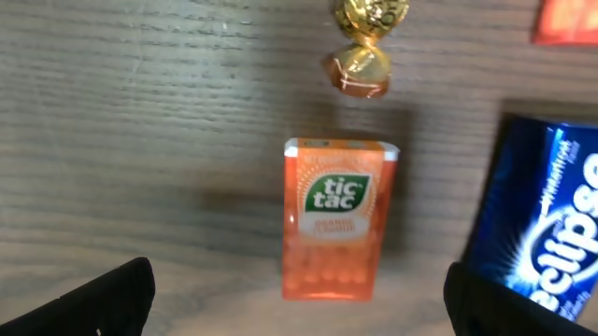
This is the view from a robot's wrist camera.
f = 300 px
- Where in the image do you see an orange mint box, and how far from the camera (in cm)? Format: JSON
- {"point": [338, 217], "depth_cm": 10.4}
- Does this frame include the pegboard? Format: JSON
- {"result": false}
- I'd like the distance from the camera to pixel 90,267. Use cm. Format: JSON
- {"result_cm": 12.8}
